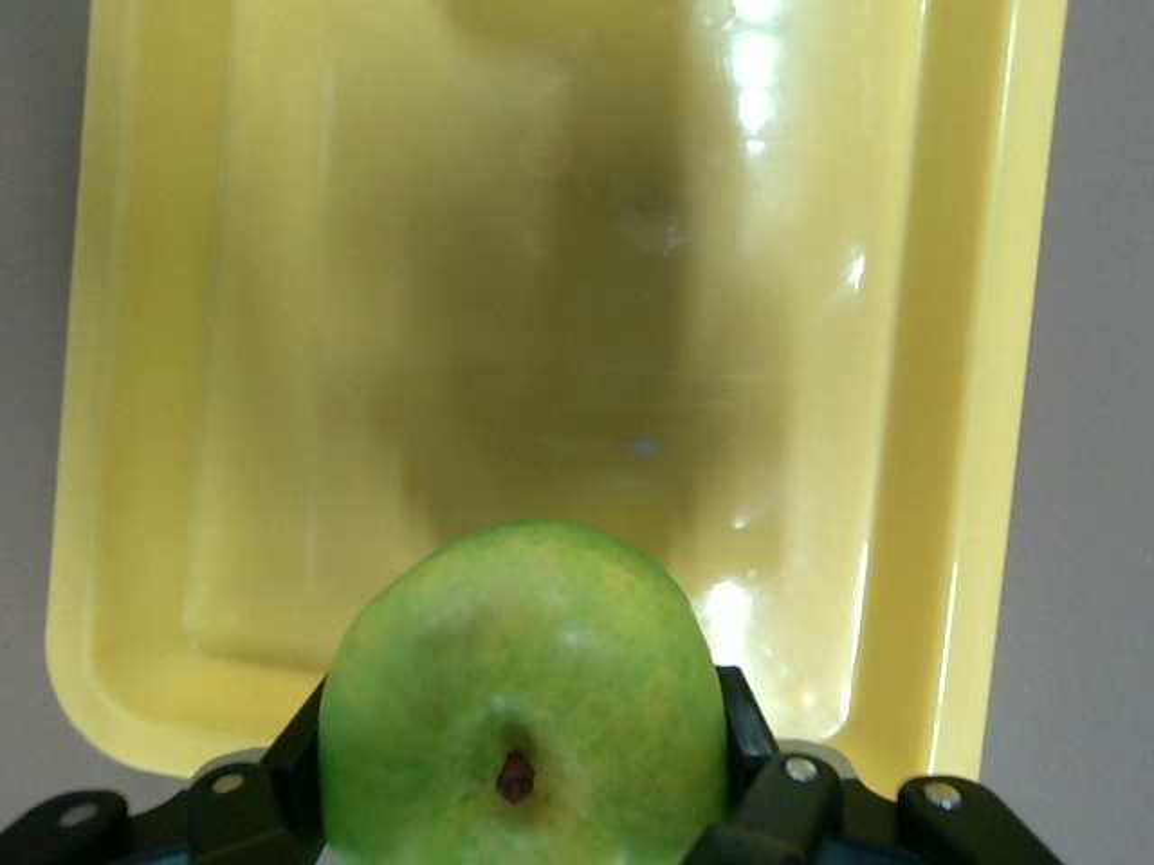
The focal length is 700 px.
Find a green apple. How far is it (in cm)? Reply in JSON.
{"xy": [523, 710], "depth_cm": 11.1}
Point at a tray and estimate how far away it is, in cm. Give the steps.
Location: (662, 271)
Edge pixels: (67, 376), (1019, 395)
Span in pixels = √((1019 − 67)² + (395 − 376)²) = 952 px
Physical span ≈ 25.9 cm
Distance from the camera = focal length × physical span ÷ span in pixels = 700 × 25.9 ÷ 952 = 19.0 cm
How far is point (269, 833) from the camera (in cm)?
9.0
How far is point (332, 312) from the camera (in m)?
0.220
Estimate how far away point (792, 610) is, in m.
0.205
